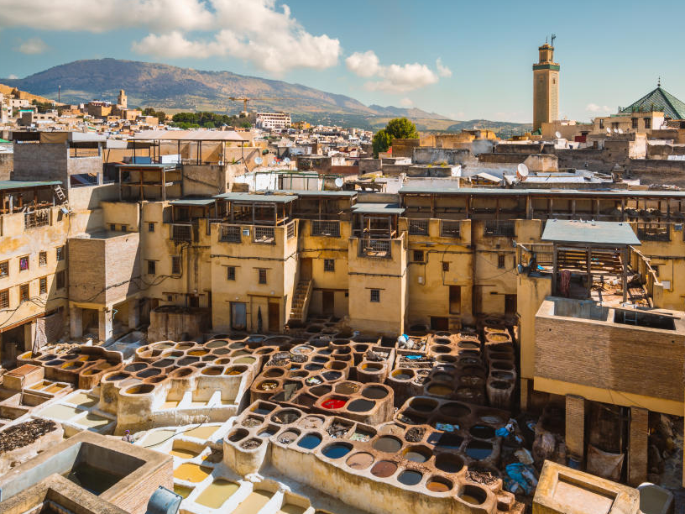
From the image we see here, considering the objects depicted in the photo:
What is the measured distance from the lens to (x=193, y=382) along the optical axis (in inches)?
979

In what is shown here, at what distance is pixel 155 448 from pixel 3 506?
578 inches

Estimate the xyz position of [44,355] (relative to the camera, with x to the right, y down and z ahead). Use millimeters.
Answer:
(-14764, 4882, 29475)

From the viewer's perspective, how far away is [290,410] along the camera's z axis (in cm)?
2266

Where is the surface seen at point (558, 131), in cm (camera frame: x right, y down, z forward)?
(2695, -1564, 7644)

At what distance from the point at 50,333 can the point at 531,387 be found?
78.5 feet

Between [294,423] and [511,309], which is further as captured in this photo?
[511,309]

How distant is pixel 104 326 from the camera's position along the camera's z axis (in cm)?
3149

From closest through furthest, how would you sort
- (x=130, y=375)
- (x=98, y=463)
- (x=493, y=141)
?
(x=98, y=463), (x=130, y=375), (x=493, y=141)

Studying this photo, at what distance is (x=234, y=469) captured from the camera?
2014 centimetres

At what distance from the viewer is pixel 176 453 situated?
22.1 meters

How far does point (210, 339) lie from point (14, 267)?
9867mm

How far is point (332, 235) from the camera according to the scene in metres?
32.7

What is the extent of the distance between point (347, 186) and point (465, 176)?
44.4ft

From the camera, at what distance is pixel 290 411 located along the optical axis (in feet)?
74.2

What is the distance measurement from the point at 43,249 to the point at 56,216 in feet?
6.52

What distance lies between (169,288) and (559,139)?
152ft

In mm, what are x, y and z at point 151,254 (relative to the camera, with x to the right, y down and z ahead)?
(-10776, -112, 33836)

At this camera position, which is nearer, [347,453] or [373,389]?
[347,453]

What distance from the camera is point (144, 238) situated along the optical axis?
3384cm

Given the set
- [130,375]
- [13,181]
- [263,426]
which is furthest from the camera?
[13,181]

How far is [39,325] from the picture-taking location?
30.3m
